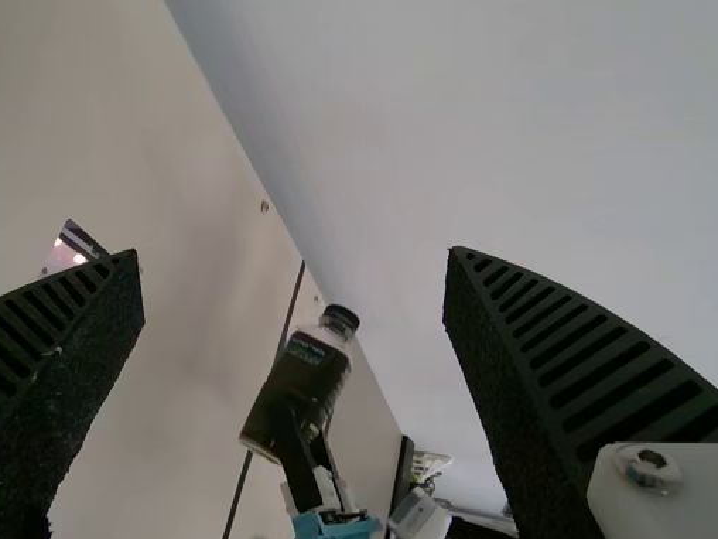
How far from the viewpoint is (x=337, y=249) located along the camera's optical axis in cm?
83.1

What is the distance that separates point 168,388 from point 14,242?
0.741ft

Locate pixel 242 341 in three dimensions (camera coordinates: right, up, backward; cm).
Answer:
(-13.6, -8.3, -63.4)

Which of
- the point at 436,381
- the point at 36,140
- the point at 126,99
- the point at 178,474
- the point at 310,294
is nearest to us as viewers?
the point at 36,140

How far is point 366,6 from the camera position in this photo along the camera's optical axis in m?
0.462

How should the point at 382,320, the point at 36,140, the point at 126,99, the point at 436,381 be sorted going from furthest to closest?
the point at 436,381, the point at 382,320, the point at 126,99, the point at 36,140

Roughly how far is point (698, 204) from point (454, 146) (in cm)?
25.9

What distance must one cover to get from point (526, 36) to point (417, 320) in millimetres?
566

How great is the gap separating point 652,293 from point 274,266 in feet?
1.572

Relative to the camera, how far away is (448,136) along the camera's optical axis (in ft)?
1.907

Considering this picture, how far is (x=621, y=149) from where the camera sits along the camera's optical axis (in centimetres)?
54.9

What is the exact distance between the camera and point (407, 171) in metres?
0.645

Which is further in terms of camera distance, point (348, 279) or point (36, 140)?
point (348, 279)

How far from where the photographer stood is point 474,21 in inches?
18.08

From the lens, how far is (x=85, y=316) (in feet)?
0.326

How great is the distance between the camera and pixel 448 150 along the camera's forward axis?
0.600 m

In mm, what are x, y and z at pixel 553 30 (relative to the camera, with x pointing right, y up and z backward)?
(159, 196, -455)

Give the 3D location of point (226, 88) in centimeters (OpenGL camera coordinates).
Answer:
(-14.1, 19.3, -57.3)

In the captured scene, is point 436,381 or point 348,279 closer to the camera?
point 348,279

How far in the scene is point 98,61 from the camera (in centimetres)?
37.4

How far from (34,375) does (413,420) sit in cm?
143.7

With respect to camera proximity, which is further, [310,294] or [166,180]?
[310,294]

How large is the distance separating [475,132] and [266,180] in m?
0.284
